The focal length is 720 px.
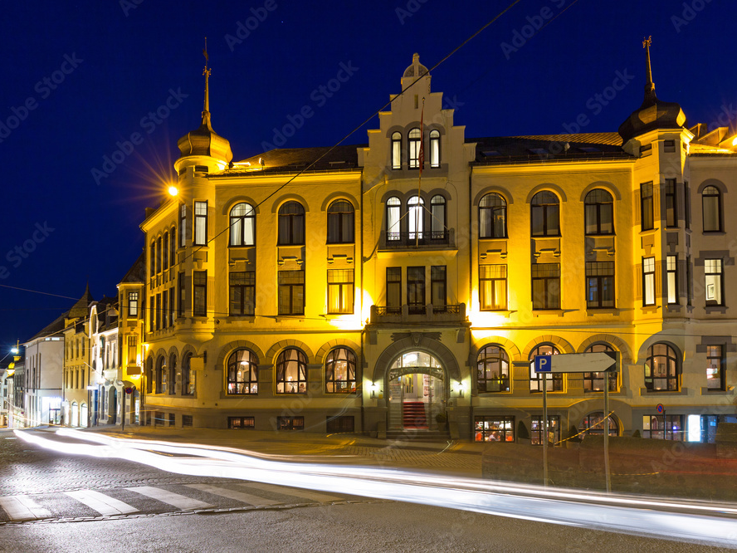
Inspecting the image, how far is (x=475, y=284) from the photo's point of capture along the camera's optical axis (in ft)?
103

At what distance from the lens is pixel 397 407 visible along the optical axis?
31432mm

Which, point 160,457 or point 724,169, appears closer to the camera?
point 160,457

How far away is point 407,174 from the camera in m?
32.0

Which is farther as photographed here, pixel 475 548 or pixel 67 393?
pixel 67 393

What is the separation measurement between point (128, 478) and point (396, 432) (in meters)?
15.4

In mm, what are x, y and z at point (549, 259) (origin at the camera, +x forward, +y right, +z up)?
(31496, 7847, 740)

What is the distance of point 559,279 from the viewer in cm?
3146

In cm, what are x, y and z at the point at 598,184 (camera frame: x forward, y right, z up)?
(3154, 1002, 399)

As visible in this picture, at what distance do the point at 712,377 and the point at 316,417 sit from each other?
55.8 ft

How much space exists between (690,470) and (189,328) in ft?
79.7

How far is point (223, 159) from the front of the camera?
1349 inches

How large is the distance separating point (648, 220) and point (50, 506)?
25829 millimetres

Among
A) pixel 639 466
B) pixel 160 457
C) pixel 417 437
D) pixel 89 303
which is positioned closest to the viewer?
pixel 639 466

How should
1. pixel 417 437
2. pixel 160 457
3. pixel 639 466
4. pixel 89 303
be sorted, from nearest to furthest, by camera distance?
pixel 639 466
pixel 160 457
pixel 417 437
pixel 89 303

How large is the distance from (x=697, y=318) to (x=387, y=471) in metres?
19.3

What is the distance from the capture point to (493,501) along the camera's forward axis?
12693 millimetres

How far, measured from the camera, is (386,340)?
102 feet

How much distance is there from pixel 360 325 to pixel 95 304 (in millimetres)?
34593

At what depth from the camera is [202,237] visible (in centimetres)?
3345

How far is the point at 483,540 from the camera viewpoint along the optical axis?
9.61 metres

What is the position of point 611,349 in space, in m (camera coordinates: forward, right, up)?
(30.99, 10.37, -3.10)

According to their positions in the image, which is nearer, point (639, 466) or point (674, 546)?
point (674, 546)
